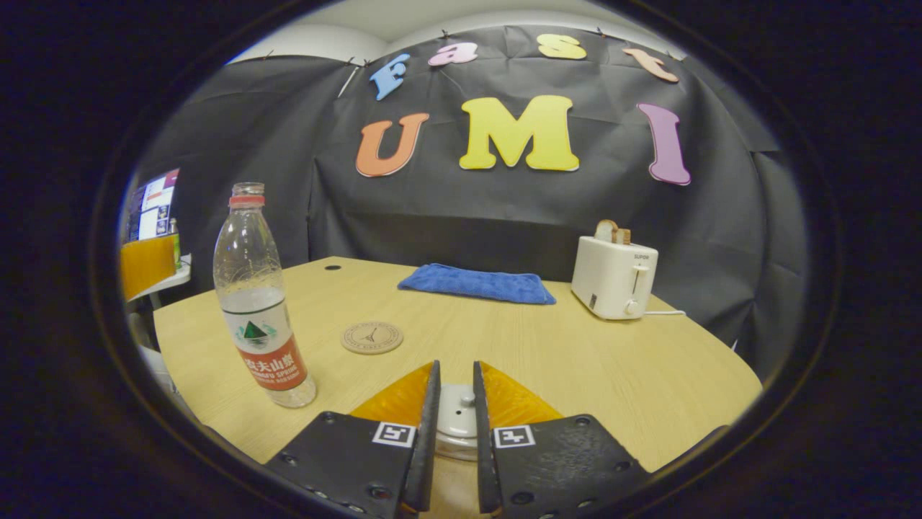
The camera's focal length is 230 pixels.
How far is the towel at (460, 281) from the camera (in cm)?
56.8
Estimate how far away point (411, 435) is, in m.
0.06
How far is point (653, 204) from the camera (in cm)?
44.8
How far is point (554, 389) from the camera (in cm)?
20.4
